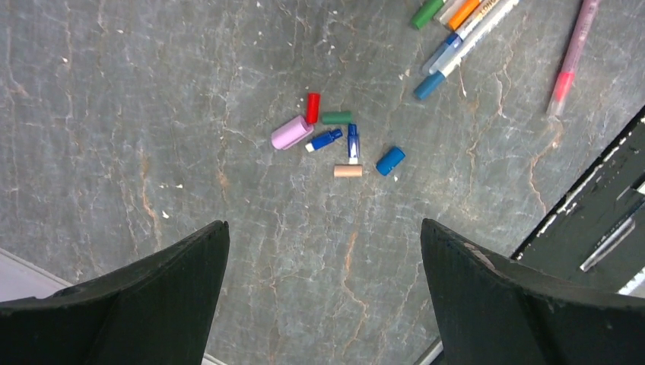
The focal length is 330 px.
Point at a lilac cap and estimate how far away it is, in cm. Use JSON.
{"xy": [297, 129], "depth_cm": 33.7}
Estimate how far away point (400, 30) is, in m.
0.315
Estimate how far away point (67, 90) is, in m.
0.377
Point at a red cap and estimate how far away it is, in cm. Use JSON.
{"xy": [314, 96], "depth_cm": 33.8}
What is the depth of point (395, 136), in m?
0.347
